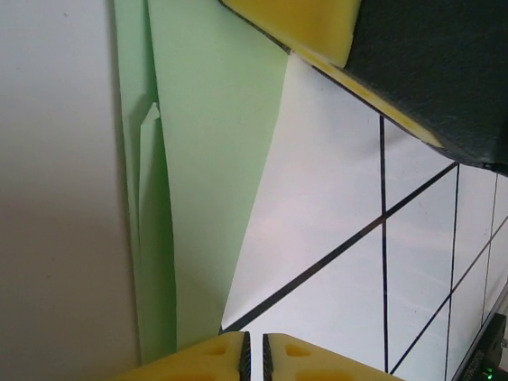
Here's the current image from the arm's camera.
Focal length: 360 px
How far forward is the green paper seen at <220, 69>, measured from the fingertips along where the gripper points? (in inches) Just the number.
1.1
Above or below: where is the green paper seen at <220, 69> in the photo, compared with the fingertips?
Above.
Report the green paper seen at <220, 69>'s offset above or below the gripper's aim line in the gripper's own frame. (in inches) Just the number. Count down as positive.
-2.6
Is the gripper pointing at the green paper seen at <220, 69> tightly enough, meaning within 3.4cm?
No.
